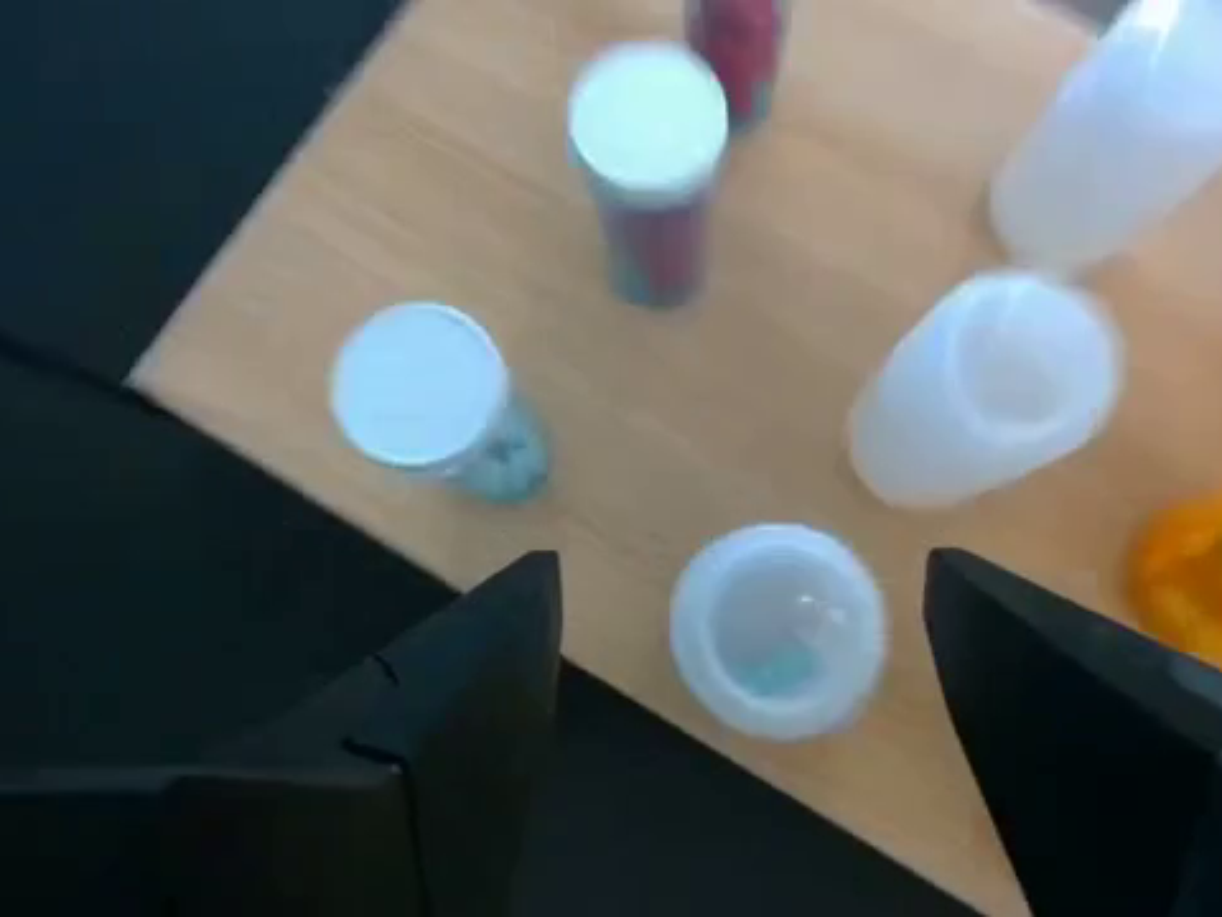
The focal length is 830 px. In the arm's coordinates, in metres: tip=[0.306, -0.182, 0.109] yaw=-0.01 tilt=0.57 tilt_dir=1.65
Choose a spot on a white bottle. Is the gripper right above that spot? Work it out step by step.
White bottle: at (1179, 87)
Where the gripper would land: (762, 604)
Error right in the picture: about 0.072 m
Error up in the picture: about 0.086 m
Picture right, in the arm's axes = (cos(yaw), sin(yaw)) = (cos(-0.01), sin(-0.01)) = (1.000, -0.010)
Picture up, in the arm's axes = (-sin(yaw), cos(yaw)) = (0.010, 1.000)
Move = error right * picture right + error up * picture up = 0.072 * (1.000, -0.010) + 0.086 * (0.010, 1.000) = (0.073, 0.085) m
Target = tip + move = (0.306, -0.182) + (0.073, 0.085) = (0.379, -0.097) m
Length of the move = sqrt(0.073^2 + 0.085^2) = 0.112 m
Lined up (within 0.02 m)? 0.112 >= 0.02, so no
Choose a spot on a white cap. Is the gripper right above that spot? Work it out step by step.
White cap: at (421, 373)
Where the gripper would land: (762, 604)
Error right in the picture: about -0.051 m
Error up in the picture: about 0.034 m
Picture right, in the arm's axes = (cos(yaw), sin(yaw)) = (cos(-0.01), sin(-0.01)) = (1.000, -0.010)
Picture up, in the arm's axes = (-sin(yaw), cos(yaw)) = (0.010, 1.000)
Move = error right * picture right + error up * picture up = -0.051 * (1.000, -0.010) + 0.034 * (0.010, 1.000) = (-0.051, 0.035) m
Target = tip + move = (0.306, -0.182) + (-0.051, 0.035) = (0.255, -0.147) m
Length of the move = sqrt((-0.051)^2 + 0.035^2) = 0.062 m
Lined up (within 0.02 m)? 0.062 >= 0.02, so no
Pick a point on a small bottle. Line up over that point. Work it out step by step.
Small bottle: at (749, 59)
Where the gripper would land: (762, 604)
Error right in the picture: about 0.001 m
Error up in the picture: about 0.117 m
Picture right, in the arm's axes = (cos(yaw), sin(yaw)) = (cos(-0.01), sin(-0.01)) = (1.000, -0.010)
Picture up, in the arm's axes = (-sin(yaw), cos(yaw)) = (0.010, 1.000)
Move = error right * picture right + error up * picture up = 0.001 * (1.000, -0.010) + 0.117 * (0.010, 1.000) = (0.002, 0.117) m
Target = tip + move = (0.306, -0.182) + (0.002, 0.117) = (0.308, -0.065) m
Length of the move = sqrt(0.002^2 + 0.117^2) = 0.117 m
Already lined up (within 0.02 m)? 0.117 >= 0.02, so no
